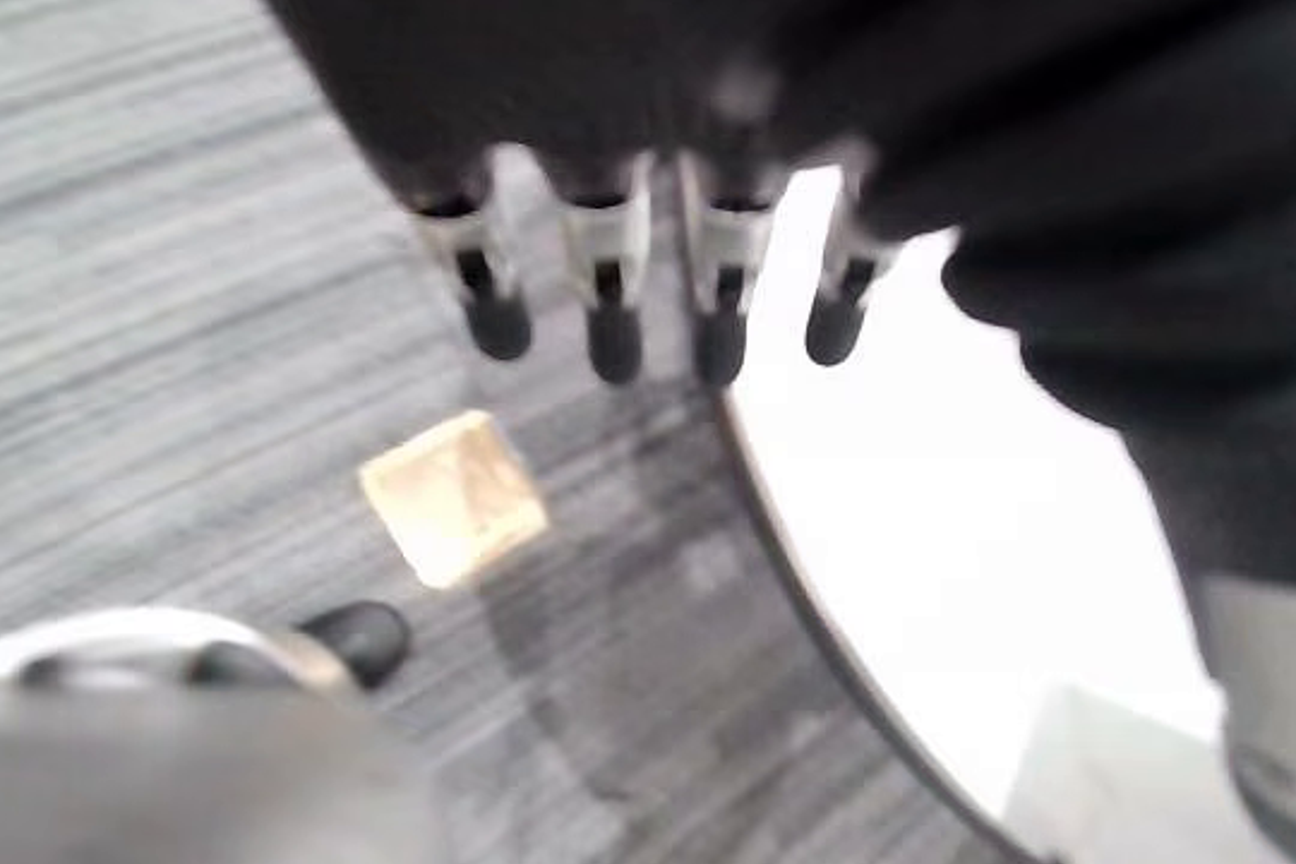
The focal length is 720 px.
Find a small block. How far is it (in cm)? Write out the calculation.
Position in the image: (457, 498)
Opposite edges: (391, 539), (520, 455)
Size in the image = √((520 − 391)² + (539 − 455)²) = 154 px
Physical size ≈ 11.9 cm
Distance from the camera = focal length × physical size / size in the image = 720 × 11.9 / 154 = 55.6 cm
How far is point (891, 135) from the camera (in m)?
0.066
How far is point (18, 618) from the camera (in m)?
0.487
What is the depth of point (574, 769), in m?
0.583
